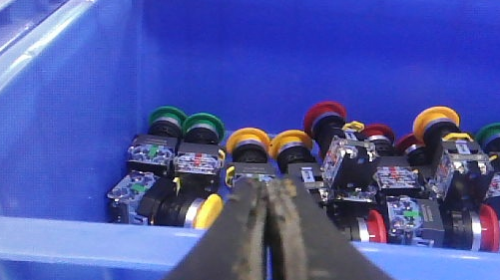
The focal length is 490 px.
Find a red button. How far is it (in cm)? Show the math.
Position in the image: (325, 118)
Edge pixels: (312, 139), (338, 102)
Span in pixels = sqrt((338 - 312)^2 + (139 - 102)^2) = 45 px
Real span ≈ 3.9 cm
Distance from the camera = focal length * real span / span in pixels = 490 * 3.9 / 45 = 42.5 cm
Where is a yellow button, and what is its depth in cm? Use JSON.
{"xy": [436, 123], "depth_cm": 41.7}
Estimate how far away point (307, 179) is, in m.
0.380
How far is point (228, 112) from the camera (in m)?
0.466
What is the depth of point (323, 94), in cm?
45.9
